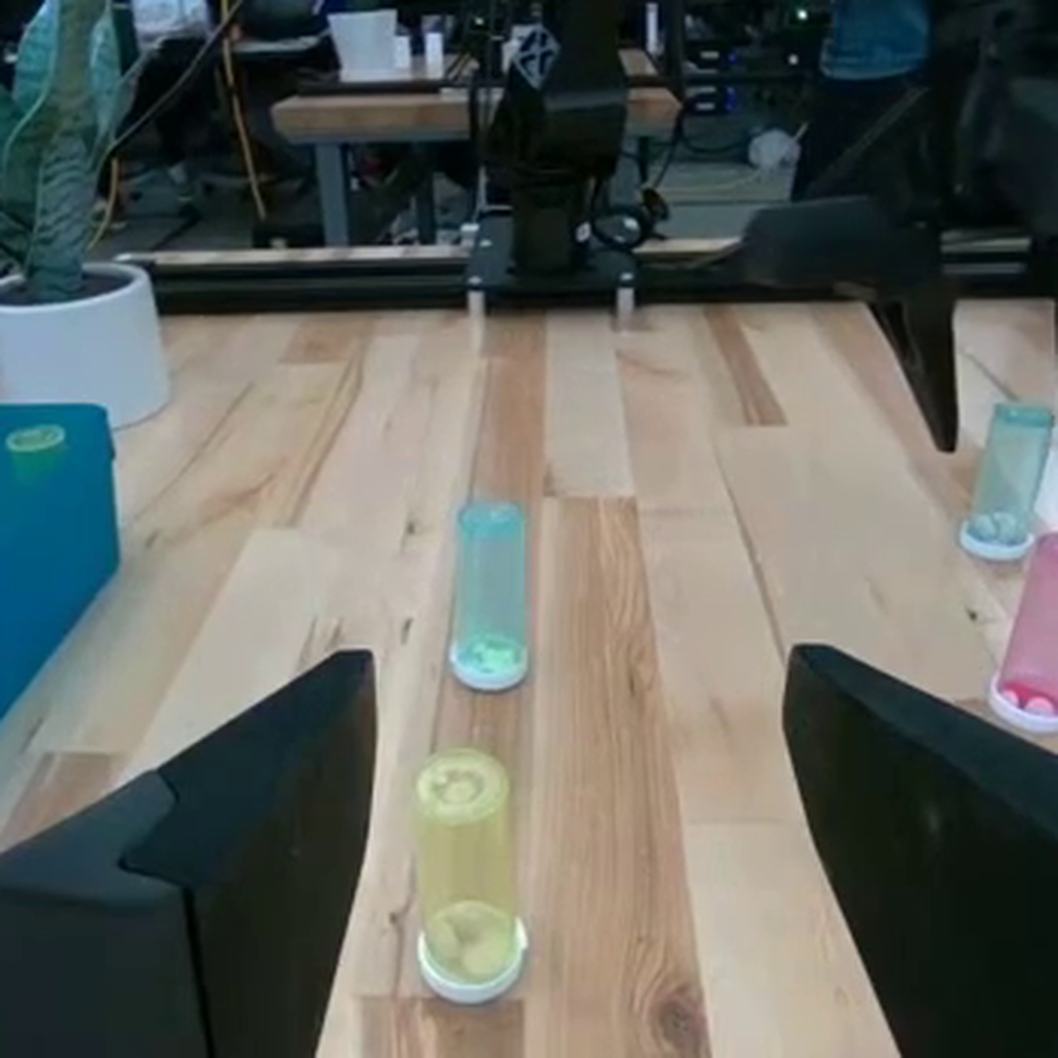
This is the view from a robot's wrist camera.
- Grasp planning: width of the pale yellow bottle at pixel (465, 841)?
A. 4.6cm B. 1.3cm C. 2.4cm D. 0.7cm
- C
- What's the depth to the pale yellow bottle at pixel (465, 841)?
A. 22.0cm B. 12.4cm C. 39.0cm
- A
